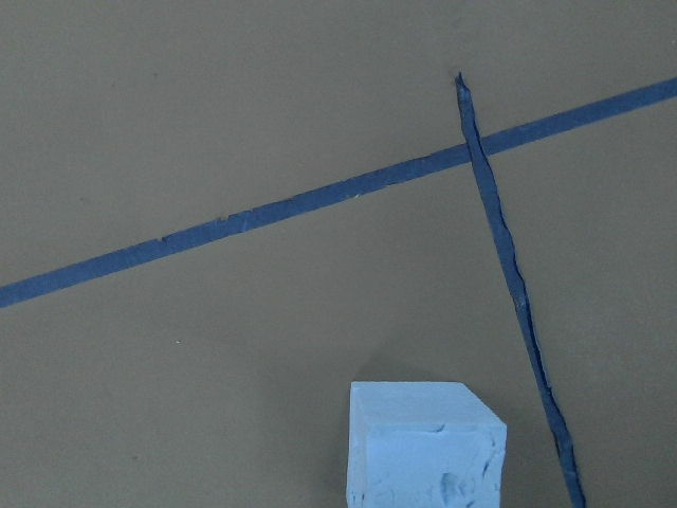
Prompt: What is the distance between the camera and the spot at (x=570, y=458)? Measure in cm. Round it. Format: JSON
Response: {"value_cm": 23}

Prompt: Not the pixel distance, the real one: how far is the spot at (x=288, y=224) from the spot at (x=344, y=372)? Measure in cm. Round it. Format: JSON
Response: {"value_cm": 7}

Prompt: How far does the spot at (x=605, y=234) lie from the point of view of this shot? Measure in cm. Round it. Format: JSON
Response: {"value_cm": 23}

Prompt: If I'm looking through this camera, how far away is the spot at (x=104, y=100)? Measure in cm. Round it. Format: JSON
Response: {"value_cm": 22}

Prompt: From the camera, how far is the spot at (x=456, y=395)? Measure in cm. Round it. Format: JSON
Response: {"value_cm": 21}

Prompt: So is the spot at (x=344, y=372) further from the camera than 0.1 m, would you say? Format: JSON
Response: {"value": true}

